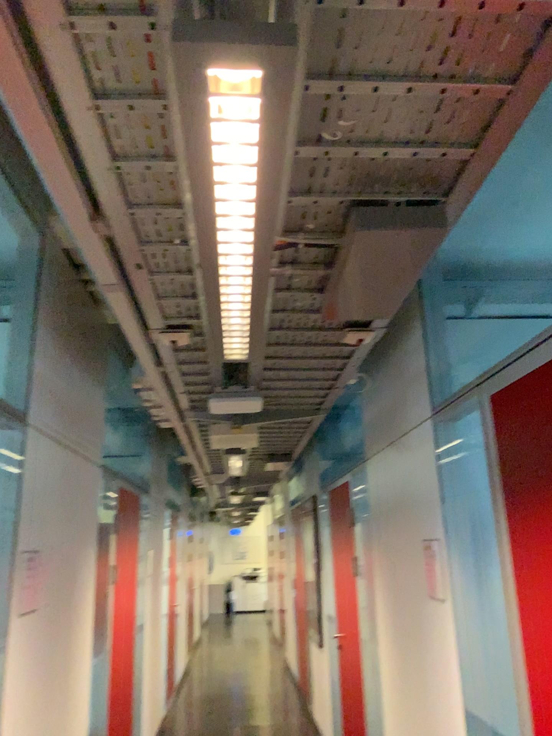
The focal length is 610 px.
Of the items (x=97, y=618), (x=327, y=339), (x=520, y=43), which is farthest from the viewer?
(x=97, y=618)

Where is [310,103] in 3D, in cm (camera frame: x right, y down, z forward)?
(5, -39, 93)

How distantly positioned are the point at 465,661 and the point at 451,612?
0.16 meters

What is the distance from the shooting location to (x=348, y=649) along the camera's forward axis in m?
4.28

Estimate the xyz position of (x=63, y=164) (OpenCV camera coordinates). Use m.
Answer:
(-0.38, -0.35, 1.10)

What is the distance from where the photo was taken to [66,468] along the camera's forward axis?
8.52ft

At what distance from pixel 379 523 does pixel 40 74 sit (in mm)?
2915

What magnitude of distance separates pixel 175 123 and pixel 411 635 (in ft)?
8.10

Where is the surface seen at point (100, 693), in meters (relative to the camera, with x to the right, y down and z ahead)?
(-0.91, 1.75, 3.22)

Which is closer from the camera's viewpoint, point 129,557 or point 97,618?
point 97,618

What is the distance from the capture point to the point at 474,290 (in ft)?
8.23

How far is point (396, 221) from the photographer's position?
118 centimetres

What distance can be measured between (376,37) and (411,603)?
2442 mm

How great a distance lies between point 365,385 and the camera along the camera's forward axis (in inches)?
134

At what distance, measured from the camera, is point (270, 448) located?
13.1 ft

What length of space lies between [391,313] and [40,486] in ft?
4.82

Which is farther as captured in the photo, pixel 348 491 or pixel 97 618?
pixel 348 491

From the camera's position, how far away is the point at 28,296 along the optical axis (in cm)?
292

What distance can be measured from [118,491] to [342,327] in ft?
7.85

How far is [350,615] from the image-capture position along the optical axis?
423 centimetres

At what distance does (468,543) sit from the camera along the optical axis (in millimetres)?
2141

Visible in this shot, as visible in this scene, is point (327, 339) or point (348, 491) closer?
point (327, 339)

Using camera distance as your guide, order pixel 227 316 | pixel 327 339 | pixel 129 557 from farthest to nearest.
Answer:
pixel 129 557
pixel 327 339
pixel 227 316
